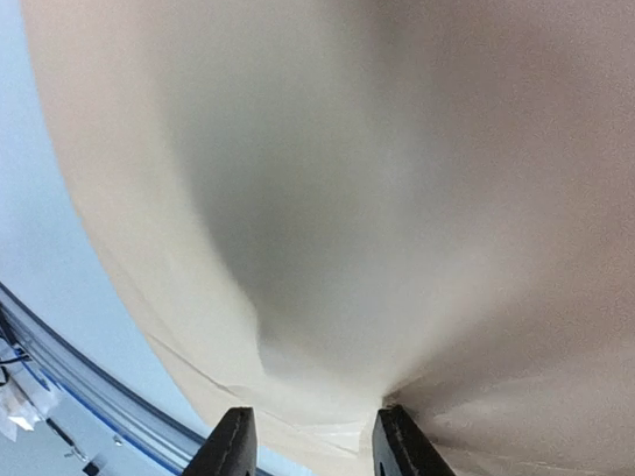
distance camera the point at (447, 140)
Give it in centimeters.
about 7.4 centimeters
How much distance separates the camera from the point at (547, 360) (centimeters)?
about 8.8 centimeters
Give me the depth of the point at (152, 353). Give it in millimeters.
about 188 millimeters
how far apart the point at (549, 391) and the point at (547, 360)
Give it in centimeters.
about 1.3 centimeters
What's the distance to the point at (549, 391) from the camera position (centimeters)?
about 9.2 centimeters
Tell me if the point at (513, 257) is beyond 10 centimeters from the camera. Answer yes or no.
no
